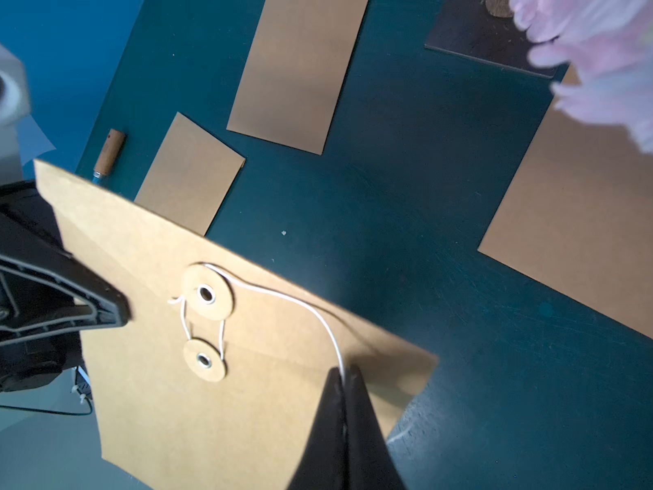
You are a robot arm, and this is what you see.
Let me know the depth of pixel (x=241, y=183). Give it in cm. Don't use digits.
forty-two centimetres
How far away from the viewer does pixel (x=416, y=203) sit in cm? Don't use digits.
thirty-two centimetres
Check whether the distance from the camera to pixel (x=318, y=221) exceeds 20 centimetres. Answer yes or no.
yes
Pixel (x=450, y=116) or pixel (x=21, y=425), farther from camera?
pixel (x=21, y=425)
